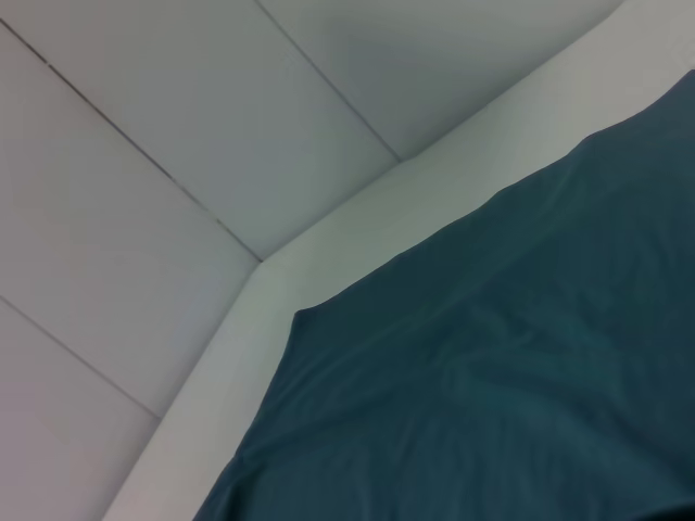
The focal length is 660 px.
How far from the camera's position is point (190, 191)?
121.0 centimetres

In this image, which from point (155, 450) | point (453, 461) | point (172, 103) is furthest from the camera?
point (172, 103)

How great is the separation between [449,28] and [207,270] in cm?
60.7

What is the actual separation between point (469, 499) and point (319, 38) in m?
0.71

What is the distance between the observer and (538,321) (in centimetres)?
46.3

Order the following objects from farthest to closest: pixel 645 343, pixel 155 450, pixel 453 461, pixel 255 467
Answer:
pixel 155 450 > pixel 255 467 > pixel 453 461 > pixel 645 343

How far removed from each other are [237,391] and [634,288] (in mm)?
567

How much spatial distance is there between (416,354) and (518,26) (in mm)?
499

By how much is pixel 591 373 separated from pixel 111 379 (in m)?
0.81

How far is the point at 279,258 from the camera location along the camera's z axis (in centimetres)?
119.1

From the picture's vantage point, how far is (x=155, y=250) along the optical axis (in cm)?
113.9

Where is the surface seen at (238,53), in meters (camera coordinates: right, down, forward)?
(-0.170, -0.309, 0.974)

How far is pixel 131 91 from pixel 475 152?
591 mm

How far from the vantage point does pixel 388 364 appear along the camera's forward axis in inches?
23.06

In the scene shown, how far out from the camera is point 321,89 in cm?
98.1

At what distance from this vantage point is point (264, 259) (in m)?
1.28

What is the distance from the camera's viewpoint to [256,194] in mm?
1171

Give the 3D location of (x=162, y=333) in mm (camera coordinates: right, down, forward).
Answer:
(-318, 117, 1099)

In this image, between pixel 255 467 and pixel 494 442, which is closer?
pixel 494 442

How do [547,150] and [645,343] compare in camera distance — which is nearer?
[645,343]

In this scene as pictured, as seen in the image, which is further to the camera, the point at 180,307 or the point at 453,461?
the point at 180,307

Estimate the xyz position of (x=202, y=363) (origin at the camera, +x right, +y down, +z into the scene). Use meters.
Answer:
(-0.248, 0.163, 1.081)

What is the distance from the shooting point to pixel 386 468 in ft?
1.56
